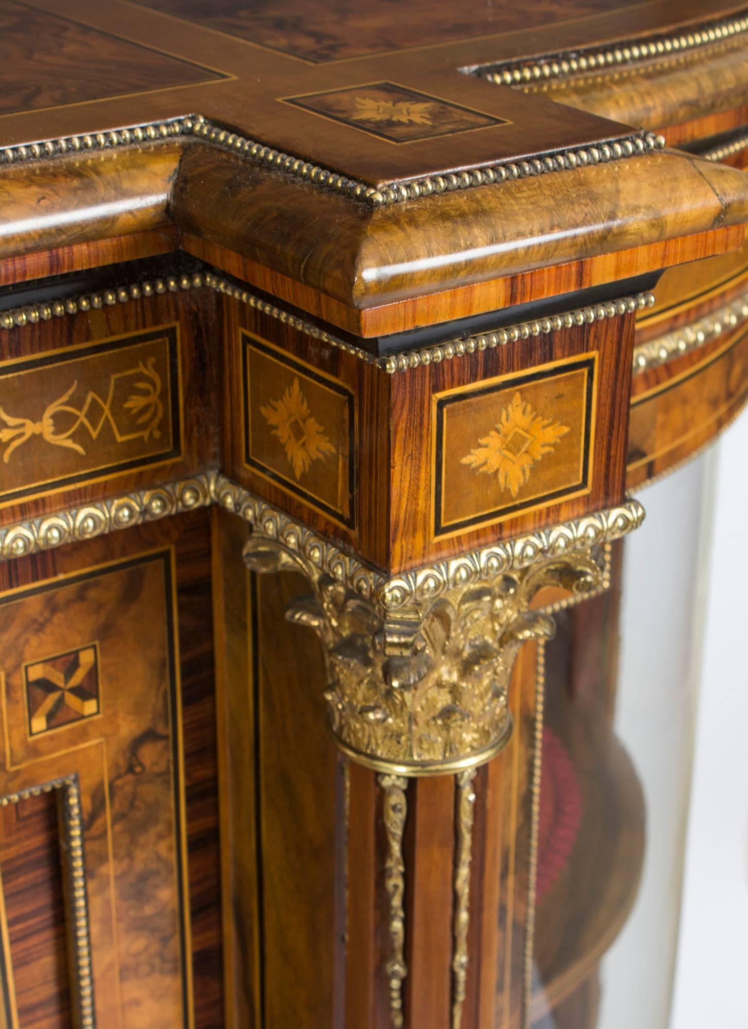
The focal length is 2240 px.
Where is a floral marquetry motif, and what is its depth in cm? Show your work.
Pixel: (394, 111)
Opposite edges: (287, 99), (503, 123)
Size in the image = √((503 − 287)² + (123 − 99)²) = 217 px
Actual size ≈ 7.2 cm
Distance from the camera = focal length × actual size / size in the image = 2240 × 7.2 / 217 = 74.3 cm
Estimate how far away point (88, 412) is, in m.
0.75
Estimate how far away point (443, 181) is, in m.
0.68
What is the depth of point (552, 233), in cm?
67.7
